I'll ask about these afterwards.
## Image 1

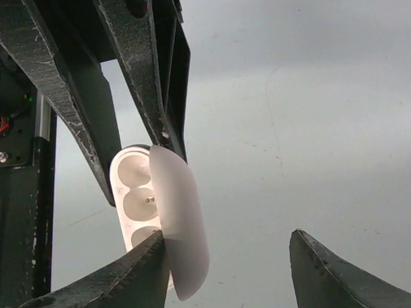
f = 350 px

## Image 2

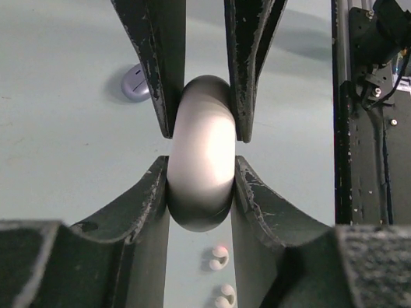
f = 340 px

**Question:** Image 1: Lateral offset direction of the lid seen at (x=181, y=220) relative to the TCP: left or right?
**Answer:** left

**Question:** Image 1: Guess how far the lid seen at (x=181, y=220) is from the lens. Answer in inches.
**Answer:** about 5.3 inches

